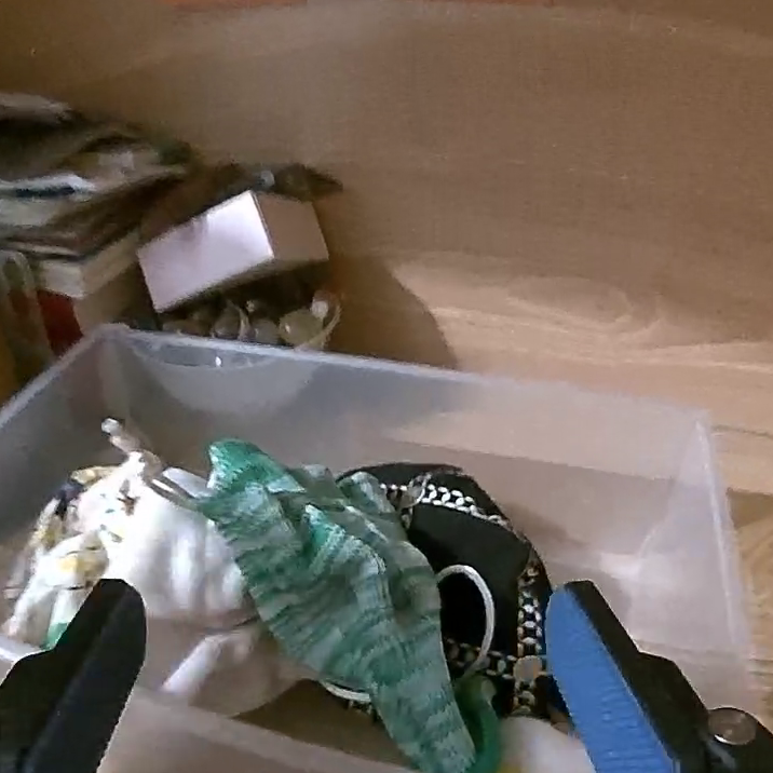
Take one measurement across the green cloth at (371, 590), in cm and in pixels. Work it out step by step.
Physical size ≈ 4.2 cm
Opposite edges: (282, 646), (424, 558)
Apparent size = √((424 − 282)² + (646 − 558)²) = 167 px
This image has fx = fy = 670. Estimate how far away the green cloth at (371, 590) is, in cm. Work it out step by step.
Depth = focal length × physical size / apparent size = 670 × 4.2 / 167 = 16.9 cm
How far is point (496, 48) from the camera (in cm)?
26.3
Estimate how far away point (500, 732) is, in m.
0.15
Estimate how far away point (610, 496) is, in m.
0.24
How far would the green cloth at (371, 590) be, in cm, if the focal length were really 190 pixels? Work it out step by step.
Depth = focal length × physical size / apparent size = 190 × 4.2 / 167 = 4.8 cm
